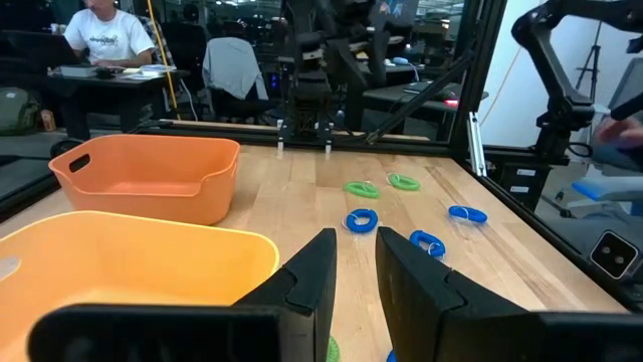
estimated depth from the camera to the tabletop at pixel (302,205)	497 millimetres
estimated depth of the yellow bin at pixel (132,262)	285 millimetres
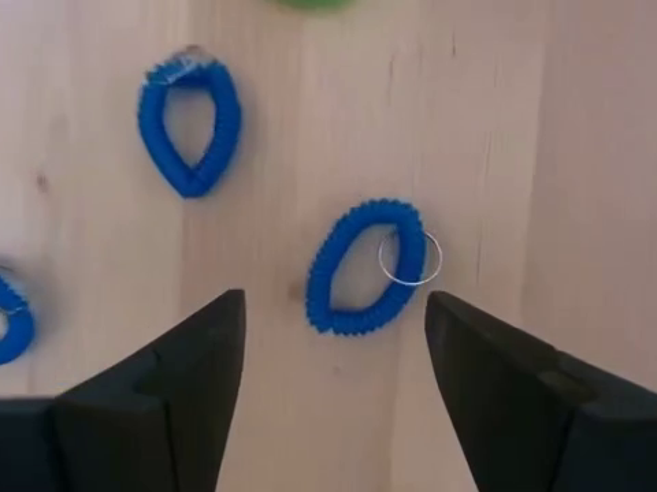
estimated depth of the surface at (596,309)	190 millimetres
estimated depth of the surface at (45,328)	193 millimetres
